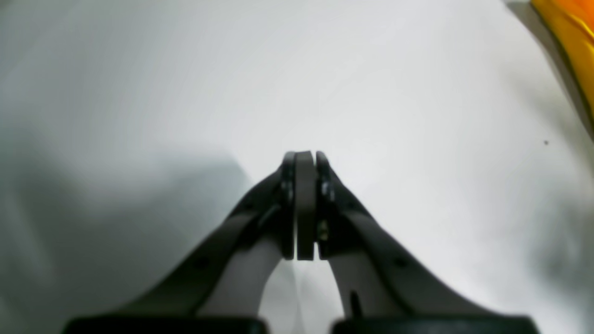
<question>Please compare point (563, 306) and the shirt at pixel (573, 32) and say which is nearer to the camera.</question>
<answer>point (563, 306)</answer>
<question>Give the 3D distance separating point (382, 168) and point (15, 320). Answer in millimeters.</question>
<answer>246 mm</answer>
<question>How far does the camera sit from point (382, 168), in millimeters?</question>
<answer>164 mm</answer>
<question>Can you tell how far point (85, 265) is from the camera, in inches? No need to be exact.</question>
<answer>6 in</answer>
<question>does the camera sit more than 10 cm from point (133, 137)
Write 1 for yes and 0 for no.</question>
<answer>1</answer>
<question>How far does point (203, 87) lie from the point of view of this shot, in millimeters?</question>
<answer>189 mm</answer>
